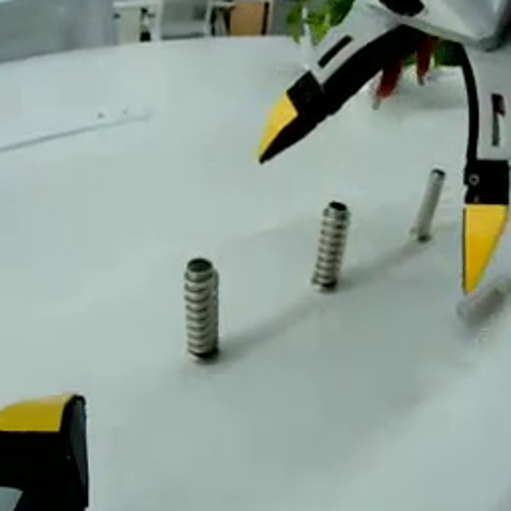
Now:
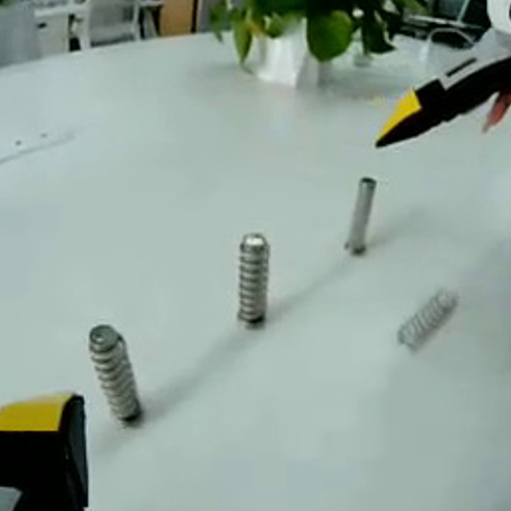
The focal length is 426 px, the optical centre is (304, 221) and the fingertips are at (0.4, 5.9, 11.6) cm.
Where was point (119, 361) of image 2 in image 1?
[210, 292]
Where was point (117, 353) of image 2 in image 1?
[210, 284]
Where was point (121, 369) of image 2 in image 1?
[210, 301]
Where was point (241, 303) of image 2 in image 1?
[317, 266]
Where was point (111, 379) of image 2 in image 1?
[199, 311]
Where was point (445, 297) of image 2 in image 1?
[502, 284]
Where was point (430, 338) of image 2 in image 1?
[485, 318]
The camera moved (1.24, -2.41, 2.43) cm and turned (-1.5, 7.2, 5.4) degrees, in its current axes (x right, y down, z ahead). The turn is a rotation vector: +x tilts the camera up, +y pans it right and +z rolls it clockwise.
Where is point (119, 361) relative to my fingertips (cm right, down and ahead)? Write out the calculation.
Same point in image 1: (210, 292)
Lens distortion: too large to triangulate
Depth by eye ≈ 15.1 cm
Right of the camera ≈ -7.4 cm
Down from the camera ≈ 5.6 cm
From the fingertips = (right, down, depth) − fingertips = (-7.4, 5.6, 15.1) − (0.4, 5.9, 11.6) = (-7.8, -0.3, 3.5) cm
Between the fingers? no
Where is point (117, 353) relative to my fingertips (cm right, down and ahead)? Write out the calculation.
Same point in image 1: (210, 284)
Lens distortion: too large to triangulate
Depth by eye ≈ 14.8 cm
Right of the camera ≈ -7.3 cm
Down from the camera ≈ 5.1 cm
From the fingertips = (right, down, depth) − fingertips = (-7.3, 5.1, 14.8) − (0.4, 5.9, 11.6) = (-7.7, -0.8, 3.2) cm
Between the fingers? no
